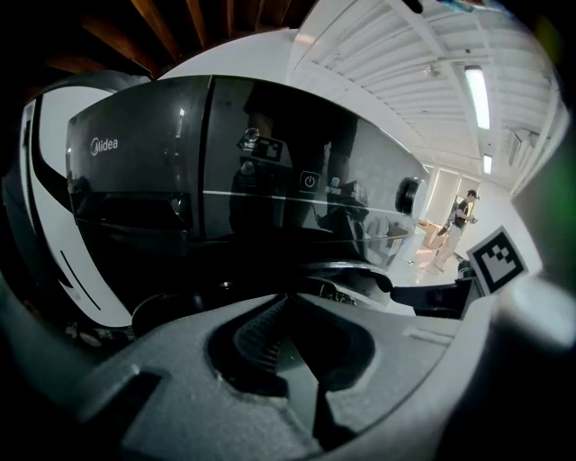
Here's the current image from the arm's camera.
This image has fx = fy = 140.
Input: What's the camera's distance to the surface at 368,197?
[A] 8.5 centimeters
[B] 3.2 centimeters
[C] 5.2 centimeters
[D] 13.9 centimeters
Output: D
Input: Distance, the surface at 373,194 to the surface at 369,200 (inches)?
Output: 0.4 inches
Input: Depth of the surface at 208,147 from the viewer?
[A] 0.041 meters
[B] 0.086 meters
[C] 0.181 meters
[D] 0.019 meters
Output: B
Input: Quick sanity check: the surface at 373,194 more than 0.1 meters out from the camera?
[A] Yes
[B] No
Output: A
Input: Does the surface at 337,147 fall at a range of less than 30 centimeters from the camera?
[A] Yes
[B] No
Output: A
